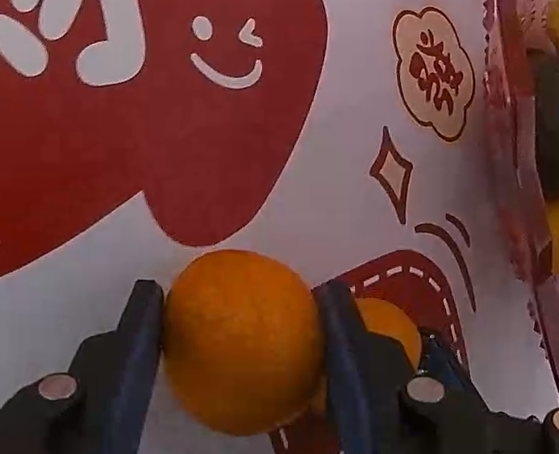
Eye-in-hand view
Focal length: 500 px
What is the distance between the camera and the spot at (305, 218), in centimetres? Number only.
16.3
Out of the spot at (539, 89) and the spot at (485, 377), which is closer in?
spot at (539, 89)
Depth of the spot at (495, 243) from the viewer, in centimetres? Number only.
21.2
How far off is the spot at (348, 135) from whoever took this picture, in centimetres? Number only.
17.0
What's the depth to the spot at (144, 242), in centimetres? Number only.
13.7
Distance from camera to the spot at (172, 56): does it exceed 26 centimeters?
no
